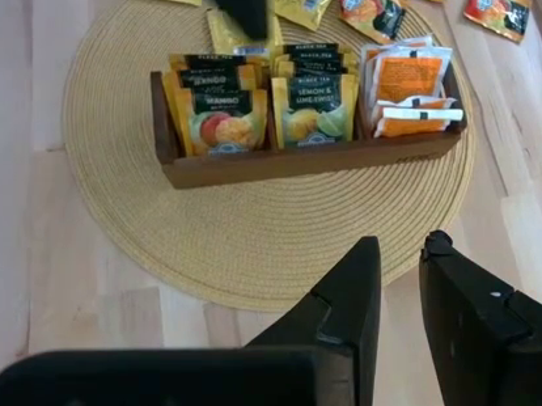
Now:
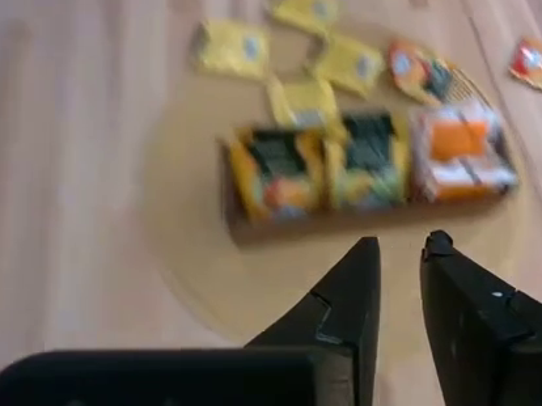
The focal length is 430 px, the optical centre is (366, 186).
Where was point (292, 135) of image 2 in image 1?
[233, 68]
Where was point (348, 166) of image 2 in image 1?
[293, 102]
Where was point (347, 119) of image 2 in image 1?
[293, 53]
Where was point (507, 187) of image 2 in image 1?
[455, 126]
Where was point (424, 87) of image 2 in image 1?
[375, 24]
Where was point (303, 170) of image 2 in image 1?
[244, 105]
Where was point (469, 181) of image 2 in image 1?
[417, 119]
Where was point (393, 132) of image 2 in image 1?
[341, 68]
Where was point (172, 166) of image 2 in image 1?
[99, 100]
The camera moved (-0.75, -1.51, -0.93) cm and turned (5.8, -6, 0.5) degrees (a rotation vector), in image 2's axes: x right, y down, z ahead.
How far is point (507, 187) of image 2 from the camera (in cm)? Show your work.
Same point in image 1: (455, 126)
Lens distortion: small
With the camera's turn undone = (455, 126) rotated by (-5.8, 6, -0.5) degrees = (502, 168)
Parallax in y = 168 − 187 = -19 px
Pixels from centre = 168 − 186 = -18 px
Depth = (focal length × move down − pixels from centre × move ahead) ÷ parallax = (430 × (-1.51) − (-18) × (-0.93)) ÷ (-19) = (-649.3 − 16.74) ÷ (-19) = -666.04 ÷ (-19) = 35.1 cm
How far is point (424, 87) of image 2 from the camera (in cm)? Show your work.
Same point in image 1: (375, 24)
Lens distortion: small
With the camera's turn undone = (375, 24) rotated by (-5.8, 6, -0.5) degrees = (418, 71)
Parallax in y = 71 − 87 = -16 px
Pixels from centre = 71 − 186 = -115 px
Depth = (focal length × move down − pixels from centre × move ahead) ÷ parallax = (430 × (-1.51) − (-115) × (-0.93)) ÷ (-16) = (-649.3 − 106.95) ÷ (-16) = -756.25 ÷ (-16) = 47.3 cm
